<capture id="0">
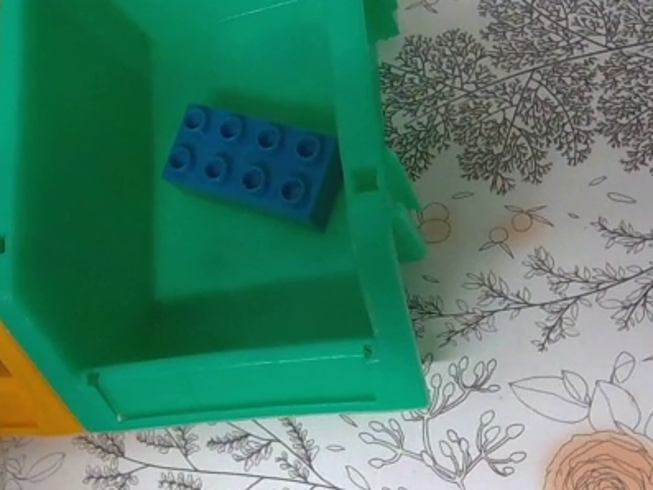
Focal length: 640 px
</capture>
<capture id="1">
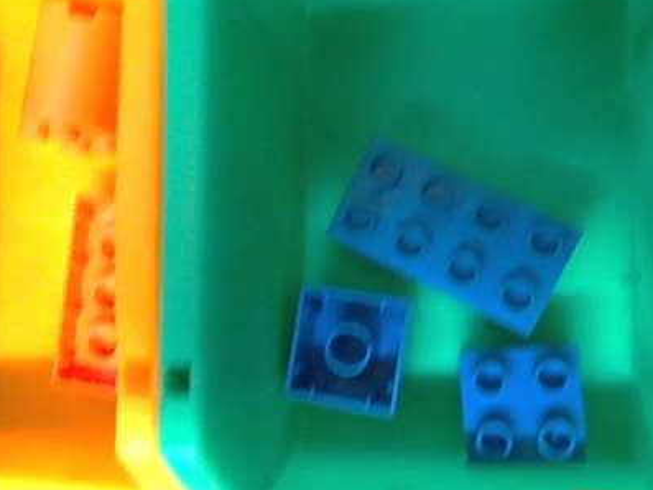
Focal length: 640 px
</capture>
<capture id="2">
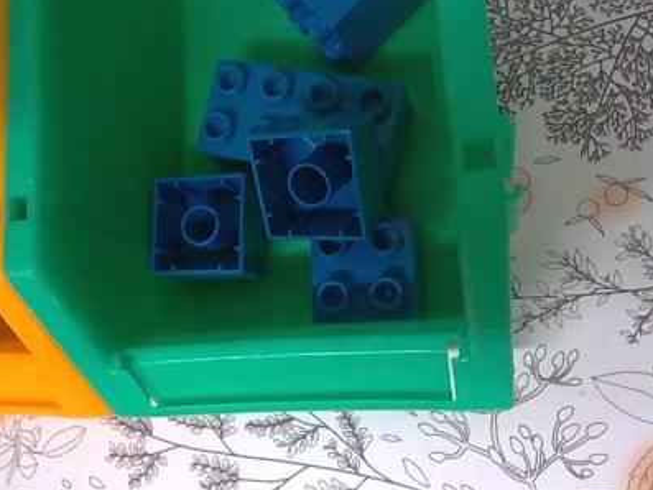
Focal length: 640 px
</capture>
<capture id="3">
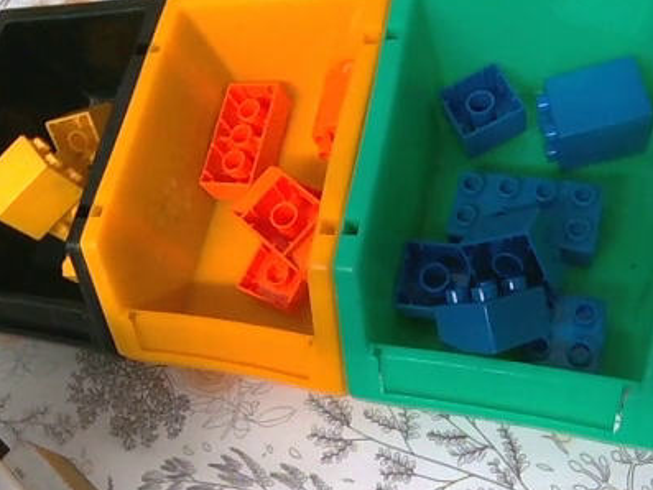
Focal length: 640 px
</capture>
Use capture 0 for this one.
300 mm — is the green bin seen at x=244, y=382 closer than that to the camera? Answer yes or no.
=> yes
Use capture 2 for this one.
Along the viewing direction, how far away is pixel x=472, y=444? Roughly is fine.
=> 197 mm
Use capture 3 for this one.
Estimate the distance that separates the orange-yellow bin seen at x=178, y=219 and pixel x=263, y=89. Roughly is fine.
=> 88 mm
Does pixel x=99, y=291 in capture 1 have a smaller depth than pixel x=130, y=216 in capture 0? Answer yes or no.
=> yes
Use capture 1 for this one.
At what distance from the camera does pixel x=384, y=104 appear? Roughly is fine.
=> 205 mm
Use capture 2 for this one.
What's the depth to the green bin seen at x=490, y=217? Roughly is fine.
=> 130 mm
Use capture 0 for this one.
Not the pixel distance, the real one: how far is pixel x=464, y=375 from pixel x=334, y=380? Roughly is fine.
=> 52 mm
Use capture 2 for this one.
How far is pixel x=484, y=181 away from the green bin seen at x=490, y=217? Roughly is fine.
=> 7 mm
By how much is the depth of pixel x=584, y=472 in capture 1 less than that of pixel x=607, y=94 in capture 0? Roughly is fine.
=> 52 mm
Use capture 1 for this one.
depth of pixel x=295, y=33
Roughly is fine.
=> 199 mm
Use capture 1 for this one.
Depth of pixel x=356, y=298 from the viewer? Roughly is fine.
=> 177 mm
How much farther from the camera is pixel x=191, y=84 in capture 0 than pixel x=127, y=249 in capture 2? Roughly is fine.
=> 82 mm
